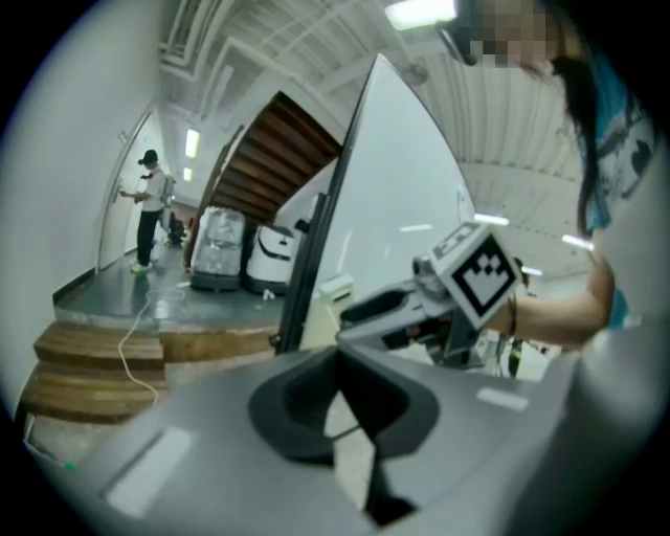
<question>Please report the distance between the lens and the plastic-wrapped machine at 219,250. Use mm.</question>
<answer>It's about 1799 millimeters away.</answer>
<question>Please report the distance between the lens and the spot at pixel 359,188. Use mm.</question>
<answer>It's about 294 millimeters away.</answer>
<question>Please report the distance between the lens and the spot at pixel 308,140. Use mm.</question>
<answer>It's about 1899 millimeters away.</answer>
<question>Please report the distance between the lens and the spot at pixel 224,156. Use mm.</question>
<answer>It's about 1948 millimeters away.</answer>
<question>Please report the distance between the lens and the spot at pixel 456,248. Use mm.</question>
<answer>It's about 119 millimeters away.</answer>
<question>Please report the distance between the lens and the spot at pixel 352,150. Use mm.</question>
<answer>It's about 268 millimeters away.</answer>
